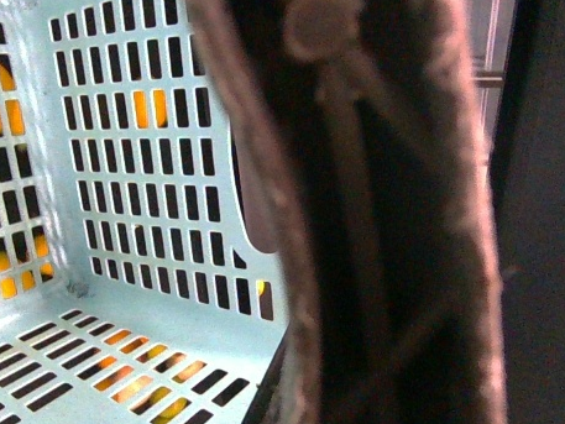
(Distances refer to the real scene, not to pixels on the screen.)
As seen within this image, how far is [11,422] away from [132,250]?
117mm

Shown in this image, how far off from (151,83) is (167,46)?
2.3 cm

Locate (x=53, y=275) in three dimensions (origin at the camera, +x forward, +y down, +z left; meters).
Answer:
(0.332, 0.043, 0.156)

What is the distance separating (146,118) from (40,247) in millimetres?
122

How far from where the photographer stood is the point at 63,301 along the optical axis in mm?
331

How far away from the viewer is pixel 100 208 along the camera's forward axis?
1.037 feet

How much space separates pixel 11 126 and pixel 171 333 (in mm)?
159

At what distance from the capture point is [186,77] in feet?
0.864

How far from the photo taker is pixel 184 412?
24.0 centimetres

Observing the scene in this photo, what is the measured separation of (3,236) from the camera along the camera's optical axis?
301 mm

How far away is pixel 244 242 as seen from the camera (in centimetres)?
27.8

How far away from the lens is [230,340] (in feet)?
0.942

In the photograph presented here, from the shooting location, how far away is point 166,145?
0.930 feet

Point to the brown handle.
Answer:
[361,234]

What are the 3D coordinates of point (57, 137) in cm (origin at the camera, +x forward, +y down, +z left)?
(31.2, -4.7, 14.3)
